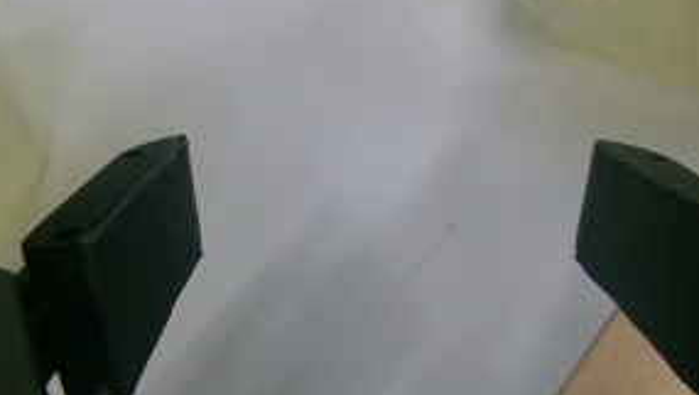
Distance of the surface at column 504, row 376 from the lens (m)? Depth: 0.131 meters.
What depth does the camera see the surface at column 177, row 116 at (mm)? Its depth is about 156 millimeters.
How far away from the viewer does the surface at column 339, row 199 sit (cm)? The depth is 14.8 centimeters.
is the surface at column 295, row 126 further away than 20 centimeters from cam No.
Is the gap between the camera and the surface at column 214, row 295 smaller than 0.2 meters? Yes.
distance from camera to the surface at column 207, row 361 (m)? Around 0.129 meters.
